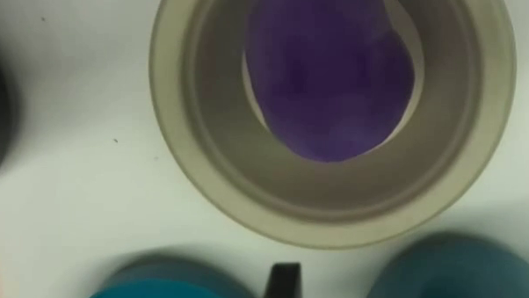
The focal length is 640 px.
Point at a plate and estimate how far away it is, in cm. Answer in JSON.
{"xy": [333, 233], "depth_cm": 27.5}
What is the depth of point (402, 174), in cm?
28.1
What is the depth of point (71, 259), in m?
0.349
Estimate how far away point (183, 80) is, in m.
0.253
